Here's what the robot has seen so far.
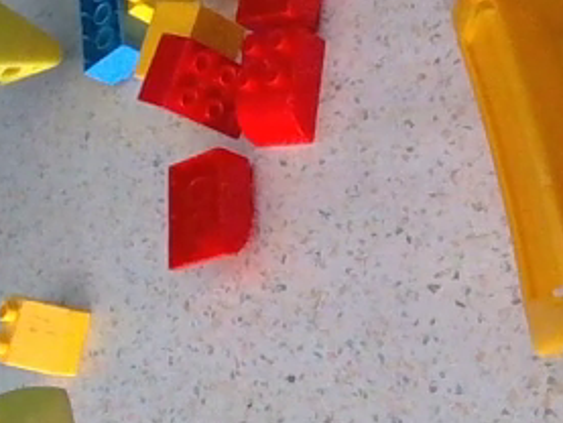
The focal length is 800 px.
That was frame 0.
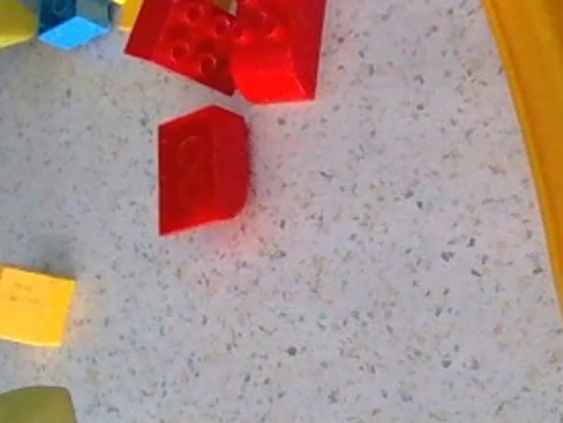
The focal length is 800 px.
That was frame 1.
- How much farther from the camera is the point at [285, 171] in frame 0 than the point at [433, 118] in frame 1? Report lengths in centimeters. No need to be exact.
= 7
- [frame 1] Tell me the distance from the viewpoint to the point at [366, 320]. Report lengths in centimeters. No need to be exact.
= 28
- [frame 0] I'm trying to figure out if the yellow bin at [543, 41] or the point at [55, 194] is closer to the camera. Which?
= yellow bin at [543, 41]
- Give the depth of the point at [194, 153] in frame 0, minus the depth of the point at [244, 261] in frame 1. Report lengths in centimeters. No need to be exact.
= 6
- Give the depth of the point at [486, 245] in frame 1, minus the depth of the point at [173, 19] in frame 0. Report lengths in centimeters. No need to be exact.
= -11
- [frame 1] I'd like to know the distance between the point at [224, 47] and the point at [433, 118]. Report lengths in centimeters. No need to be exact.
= 10
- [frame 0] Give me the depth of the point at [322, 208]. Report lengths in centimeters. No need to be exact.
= 33
